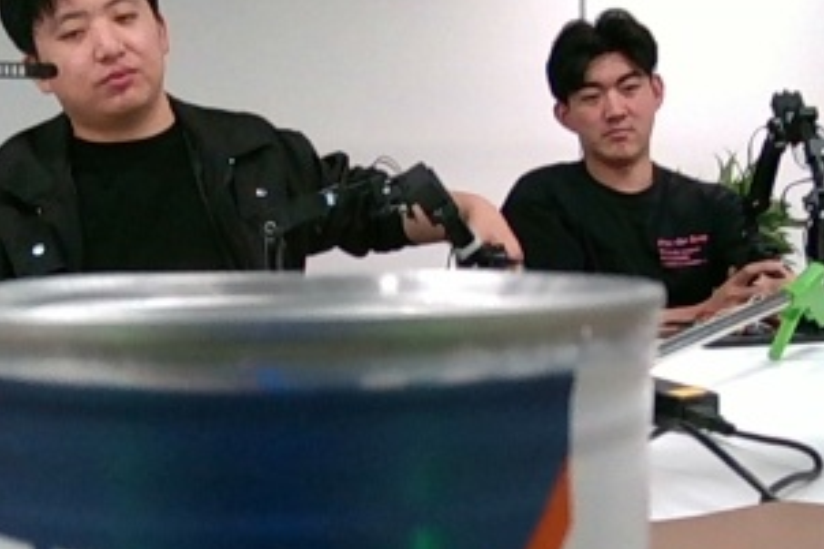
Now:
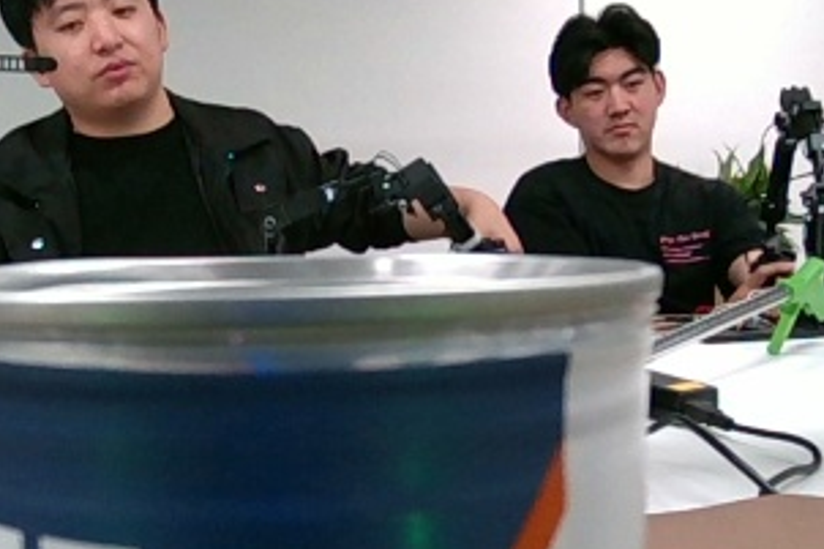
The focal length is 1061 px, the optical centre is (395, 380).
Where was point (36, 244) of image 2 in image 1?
[38, 250]
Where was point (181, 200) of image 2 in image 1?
[182, 205]
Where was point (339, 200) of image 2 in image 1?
[340, 205]
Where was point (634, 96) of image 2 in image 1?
[631, 101]
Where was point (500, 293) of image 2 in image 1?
[506, 313]
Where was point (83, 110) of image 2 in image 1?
[84, 116]
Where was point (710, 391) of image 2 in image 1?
[711, 397]
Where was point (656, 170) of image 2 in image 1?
[655, 174]
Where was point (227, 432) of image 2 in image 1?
[230, 459]
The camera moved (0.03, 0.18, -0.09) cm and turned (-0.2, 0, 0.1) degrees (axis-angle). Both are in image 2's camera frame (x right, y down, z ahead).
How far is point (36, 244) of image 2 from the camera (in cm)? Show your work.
In image 1: (38, 250)
Lens distortion: small
Corrected for the turn = (38, 250) rotated by (0.2, 0, -0.1) degrees = (38, 247)
Disparity in y = 247 - 244 = 3 px, too small to triangulate
Depth ~ 148.6 cm
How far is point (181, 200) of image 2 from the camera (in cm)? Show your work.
In image 1: (182, 205)
Lens distortion: small
Corrected for the turn = (182, 205) rotated by (0.2, 0, -0.1) degrees = (182, 202)
Disparity in y = 202 - 200 = 2 px, too small to triangulate
Depth ~ 152.4 cm
